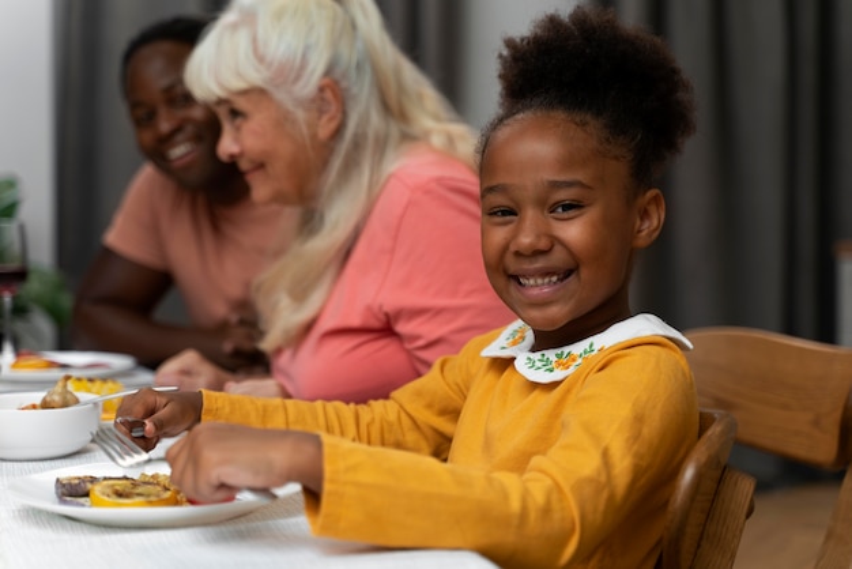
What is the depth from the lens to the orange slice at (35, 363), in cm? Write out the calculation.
Edge pixels: (11, 365), (60, 365)
Real size across the line of sight ≈ 5.3 cm
Apparent size = 60 - 11 = 49 px
Focal length ≈ 2110 px
Distance = focal length × real size / apparent size = 2110 × 5.3 / 49 = 228.2 cm
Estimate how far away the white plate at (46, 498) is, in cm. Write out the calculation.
Edge pixels: (14, 496), (272, 498)
Real size across the line of sight ≈ 17.8 cm
Apparent size = √((272 - 14)² + (498 - 496)²) = 258 px
Distance = focal length × real size / apparent size = 2110 × 17.8 / 258 = 145.6 cm
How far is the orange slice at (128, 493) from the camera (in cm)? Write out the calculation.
Edge pixels: (88, 494), (178, 494)
Real size across the line of sight ≈ 6.3 cm
Apparent size = 178 - 88 = 90 px
Distance = focal length × real size / apparent size = 2110 × 6.3 / 90 = 147.7 cm
